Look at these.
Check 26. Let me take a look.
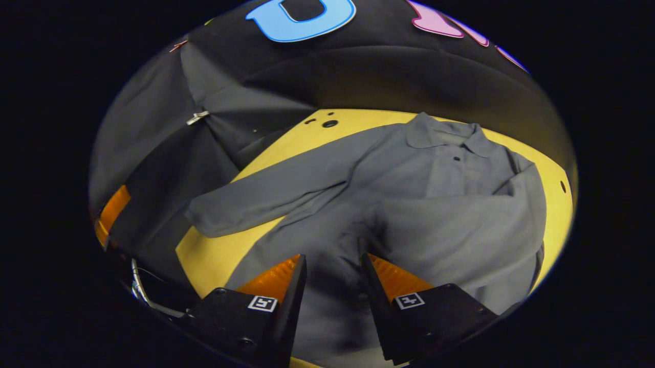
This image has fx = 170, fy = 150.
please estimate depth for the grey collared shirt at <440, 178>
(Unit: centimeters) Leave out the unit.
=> 24.0
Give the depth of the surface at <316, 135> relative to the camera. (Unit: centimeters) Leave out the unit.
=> 45.4
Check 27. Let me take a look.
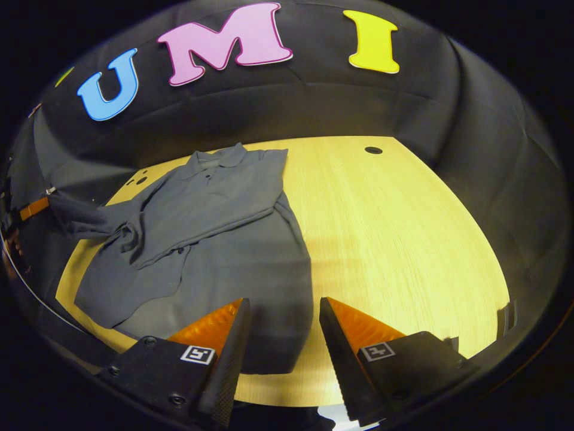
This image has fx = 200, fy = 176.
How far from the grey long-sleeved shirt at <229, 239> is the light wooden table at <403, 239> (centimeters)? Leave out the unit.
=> 28.6
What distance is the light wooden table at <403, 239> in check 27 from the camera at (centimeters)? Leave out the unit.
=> 26.6
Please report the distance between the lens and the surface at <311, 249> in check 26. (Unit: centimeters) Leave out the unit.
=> 22.4
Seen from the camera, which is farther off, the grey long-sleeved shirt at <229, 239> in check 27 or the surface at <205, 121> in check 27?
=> surface at <205, 121> in check 27
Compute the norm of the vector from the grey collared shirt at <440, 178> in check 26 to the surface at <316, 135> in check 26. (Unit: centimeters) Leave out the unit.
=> 35.2
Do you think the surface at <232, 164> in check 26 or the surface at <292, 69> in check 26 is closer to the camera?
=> surface at <292, 69> in check 26
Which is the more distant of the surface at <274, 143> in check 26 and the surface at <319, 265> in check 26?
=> surface at <274, 143> in check 26
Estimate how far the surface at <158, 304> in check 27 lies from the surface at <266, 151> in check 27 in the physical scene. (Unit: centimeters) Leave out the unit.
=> 49.8
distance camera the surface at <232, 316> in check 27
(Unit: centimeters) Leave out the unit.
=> 10.9
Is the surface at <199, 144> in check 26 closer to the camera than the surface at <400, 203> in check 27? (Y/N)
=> N
